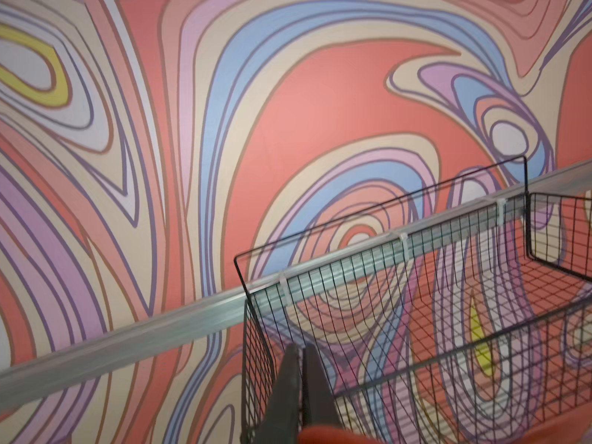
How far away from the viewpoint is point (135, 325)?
0.930 feet

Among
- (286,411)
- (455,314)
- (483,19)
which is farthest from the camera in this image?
(455,314)

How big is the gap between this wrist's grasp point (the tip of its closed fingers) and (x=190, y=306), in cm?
22.8

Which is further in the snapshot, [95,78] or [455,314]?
[455,314]

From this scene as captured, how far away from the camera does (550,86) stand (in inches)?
13.48

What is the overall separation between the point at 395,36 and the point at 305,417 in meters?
0.379

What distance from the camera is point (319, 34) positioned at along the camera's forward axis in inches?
11.57

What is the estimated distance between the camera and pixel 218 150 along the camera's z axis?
0.971ft

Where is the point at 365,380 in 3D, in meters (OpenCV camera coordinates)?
(0.105, 0.222, 0.375)

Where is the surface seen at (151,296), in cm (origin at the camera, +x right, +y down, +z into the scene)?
(-17.6, 8.5, 30.7)

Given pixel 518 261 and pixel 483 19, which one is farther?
pixel 518 261

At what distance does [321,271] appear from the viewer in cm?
28.4

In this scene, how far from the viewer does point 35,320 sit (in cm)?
28.8

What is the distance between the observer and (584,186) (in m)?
0.320

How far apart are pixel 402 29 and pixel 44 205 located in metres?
0.461

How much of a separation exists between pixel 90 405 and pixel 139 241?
0.206m

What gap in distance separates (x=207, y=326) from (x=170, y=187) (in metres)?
0.155

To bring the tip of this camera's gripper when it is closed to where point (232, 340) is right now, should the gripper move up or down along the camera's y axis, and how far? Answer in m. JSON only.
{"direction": "down", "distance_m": 0.098}

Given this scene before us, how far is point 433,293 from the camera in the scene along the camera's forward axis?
1.215ft

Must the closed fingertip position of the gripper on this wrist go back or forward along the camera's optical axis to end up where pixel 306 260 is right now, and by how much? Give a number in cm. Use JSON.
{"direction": "forward", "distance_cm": 20.6}

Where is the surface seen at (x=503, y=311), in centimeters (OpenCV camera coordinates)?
(33.2, 13.4, 39.3)

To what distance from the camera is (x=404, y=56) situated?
1.024 feet

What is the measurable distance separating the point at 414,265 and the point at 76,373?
16.78 inches

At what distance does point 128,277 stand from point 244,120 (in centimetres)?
22.3

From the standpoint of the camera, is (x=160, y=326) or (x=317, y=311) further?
(x=317, y=311)

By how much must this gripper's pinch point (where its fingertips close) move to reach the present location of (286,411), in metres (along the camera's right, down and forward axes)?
(-0.003, -0.004, -0.031)

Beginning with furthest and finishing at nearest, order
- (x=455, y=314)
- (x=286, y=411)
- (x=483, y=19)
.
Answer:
(x=455, y=314) > (x=483, y=19) > (x=286, y=411)
